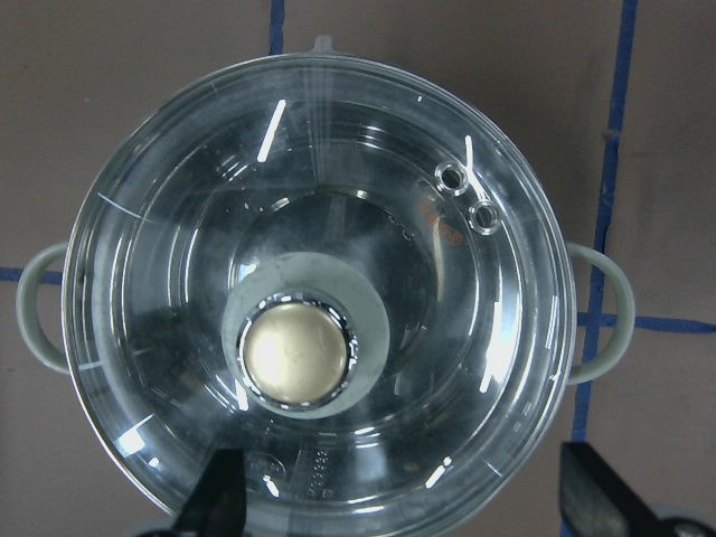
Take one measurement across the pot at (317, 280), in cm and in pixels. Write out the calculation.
Physical size ≈ 23.3 cm
Edge pixels: (134, 133), (504, 484)
Apparent size = √((504 - 134)² + (484 - 133)²) = 510 px
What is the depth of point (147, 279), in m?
0.263
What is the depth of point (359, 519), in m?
0.260
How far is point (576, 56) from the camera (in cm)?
34.9
